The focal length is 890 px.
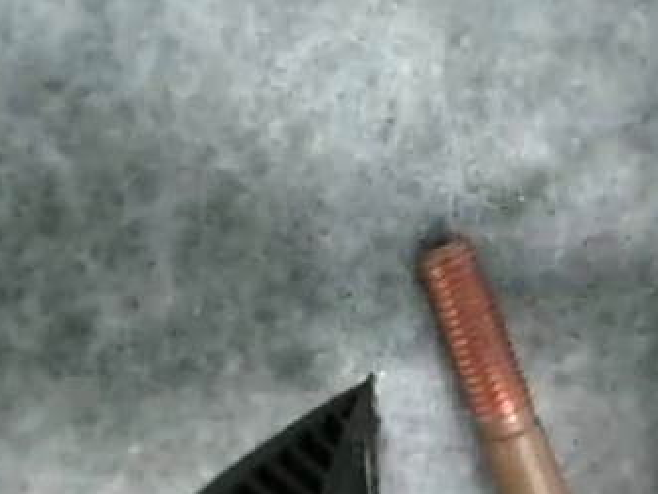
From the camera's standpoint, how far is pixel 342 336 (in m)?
0.138

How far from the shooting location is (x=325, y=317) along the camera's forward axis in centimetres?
13.8

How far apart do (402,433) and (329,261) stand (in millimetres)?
30

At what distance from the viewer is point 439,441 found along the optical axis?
0.141m

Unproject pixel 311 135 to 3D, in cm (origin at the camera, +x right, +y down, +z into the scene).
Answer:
(-0.3, -1.7, 13.7)

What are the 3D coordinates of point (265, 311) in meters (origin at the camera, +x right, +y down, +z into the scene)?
(-0.010, 0.010, 0.137)

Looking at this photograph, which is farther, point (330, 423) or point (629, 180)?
point (629, 180)

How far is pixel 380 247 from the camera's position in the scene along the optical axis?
138mm

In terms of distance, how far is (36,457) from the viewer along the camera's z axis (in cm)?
13.5

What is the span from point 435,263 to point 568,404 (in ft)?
0.109

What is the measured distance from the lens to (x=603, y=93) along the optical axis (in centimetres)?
14.0

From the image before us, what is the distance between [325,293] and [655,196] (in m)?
0.056

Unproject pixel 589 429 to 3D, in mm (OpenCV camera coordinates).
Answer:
(43, 30, 141)

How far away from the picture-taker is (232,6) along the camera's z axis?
136mm

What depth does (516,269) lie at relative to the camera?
0.140 m

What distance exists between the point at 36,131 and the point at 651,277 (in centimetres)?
9.7

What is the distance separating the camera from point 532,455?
13.4 centimetres

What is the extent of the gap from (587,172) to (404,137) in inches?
1.20

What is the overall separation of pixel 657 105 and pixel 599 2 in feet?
0.062
